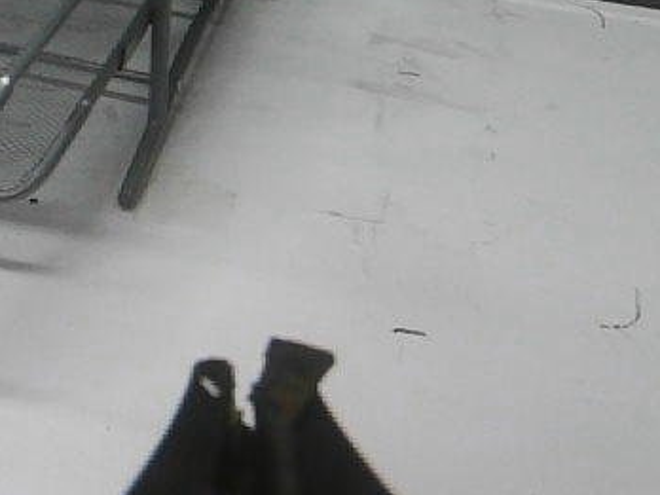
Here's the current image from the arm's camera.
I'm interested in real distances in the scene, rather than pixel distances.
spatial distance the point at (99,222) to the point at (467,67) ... 27.0 centimeters
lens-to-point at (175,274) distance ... 44.6 centimeters
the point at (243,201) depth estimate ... 49.0 centimeters
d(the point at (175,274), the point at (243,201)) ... 6.4 centimeters
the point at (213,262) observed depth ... 45.5 centimeters
